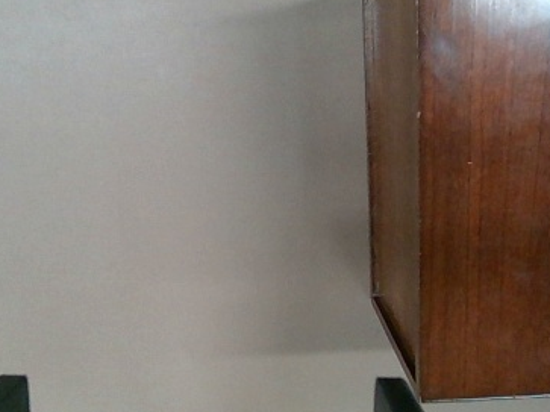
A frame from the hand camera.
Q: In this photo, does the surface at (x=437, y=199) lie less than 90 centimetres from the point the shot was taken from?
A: yes
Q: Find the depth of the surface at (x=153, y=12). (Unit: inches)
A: The z-distance from the camera to the surface at (x=153, y=12) is 23.7 inches.
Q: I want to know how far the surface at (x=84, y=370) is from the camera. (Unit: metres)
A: In this image, the depth of the surface at (x=84, y=370) is roughly 0.695 metres.
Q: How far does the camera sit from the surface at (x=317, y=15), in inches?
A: The surface at (x=317, y=15) appears at a camera distance of 24.0 inches.
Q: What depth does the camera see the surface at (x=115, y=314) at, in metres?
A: The surface at (x=115, y=314) has a depth from the camera of 0.679 metres.
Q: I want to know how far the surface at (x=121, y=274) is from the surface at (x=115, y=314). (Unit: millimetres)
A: The actual distance between the surface at (x=121, y=274) and the surface at (x=115, y=314) is close to 49 millimetres.
